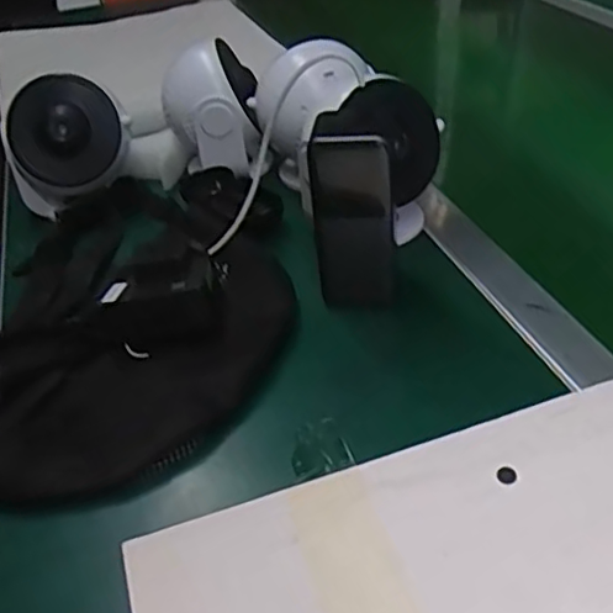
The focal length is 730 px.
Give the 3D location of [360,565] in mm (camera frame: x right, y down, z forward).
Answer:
(27, 129, 361)

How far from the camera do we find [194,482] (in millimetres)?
414

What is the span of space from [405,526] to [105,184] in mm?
448

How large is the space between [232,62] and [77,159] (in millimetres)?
170

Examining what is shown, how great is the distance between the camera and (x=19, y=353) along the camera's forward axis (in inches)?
19.31

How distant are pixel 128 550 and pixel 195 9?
1154 millimetres

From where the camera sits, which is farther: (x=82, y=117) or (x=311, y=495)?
(x=82, y=117)

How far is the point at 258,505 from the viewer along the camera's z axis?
1.301 feet

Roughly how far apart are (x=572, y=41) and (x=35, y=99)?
1.484 meters

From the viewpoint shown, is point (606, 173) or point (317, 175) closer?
point (317, 175)

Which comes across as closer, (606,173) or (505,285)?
(505,285)

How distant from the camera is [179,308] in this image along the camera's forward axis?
20.01 inches

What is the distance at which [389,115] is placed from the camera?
1.763 feet

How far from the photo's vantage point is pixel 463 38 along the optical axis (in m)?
1.508

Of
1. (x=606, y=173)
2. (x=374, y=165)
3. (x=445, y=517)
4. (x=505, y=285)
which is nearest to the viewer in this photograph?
(x=445, y=517)

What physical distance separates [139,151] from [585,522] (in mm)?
535

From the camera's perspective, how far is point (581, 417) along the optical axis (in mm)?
429

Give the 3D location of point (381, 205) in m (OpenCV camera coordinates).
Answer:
(0.050, -0.067, 0.486)

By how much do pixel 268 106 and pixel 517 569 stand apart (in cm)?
46.2

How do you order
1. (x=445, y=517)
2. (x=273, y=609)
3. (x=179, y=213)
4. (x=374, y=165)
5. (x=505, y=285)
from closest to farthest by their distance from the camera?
(x=273, y=609) → (x=445, y=517) → (x=374, y=165) → (x=505, y=285) → (x=179, y=213)

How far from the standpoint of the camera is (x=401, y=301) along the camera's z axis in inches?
21.17

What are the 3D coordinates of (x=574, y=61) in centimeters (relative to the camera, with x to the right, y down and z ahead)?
(64.9, -59.5, 179.6)

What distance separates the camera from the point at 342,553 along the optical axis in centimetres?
36.7
